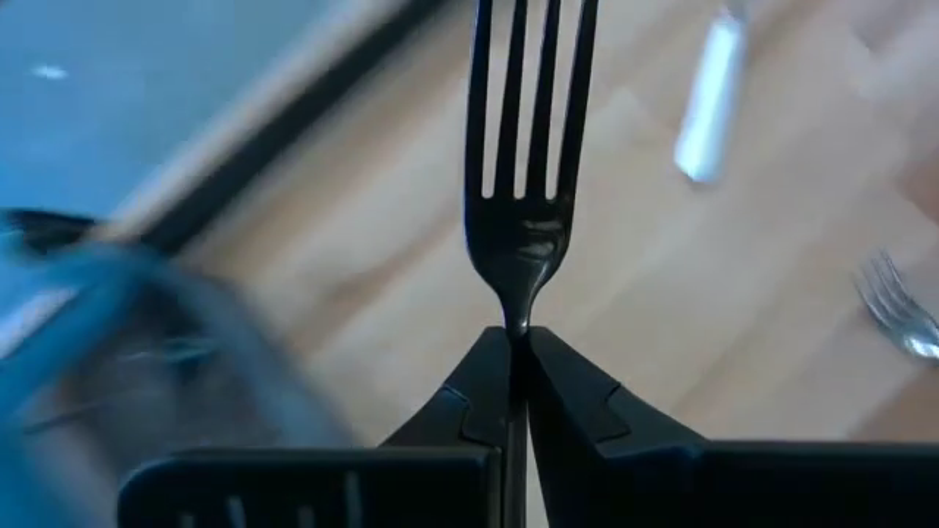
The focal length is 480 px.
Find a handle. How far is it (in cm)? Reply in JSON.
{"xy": [709, 118], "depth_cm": 26.1}
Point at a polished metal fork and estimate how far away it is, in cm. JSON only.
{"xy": [907, 324], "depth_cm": 25.1}
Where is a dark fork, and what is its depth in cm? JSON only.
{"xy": [517, 226], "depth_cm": 10.4}
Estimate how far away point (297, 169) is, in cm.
27.9
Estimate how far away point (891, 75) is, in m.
0.260
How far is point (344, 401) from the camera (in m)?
0.268
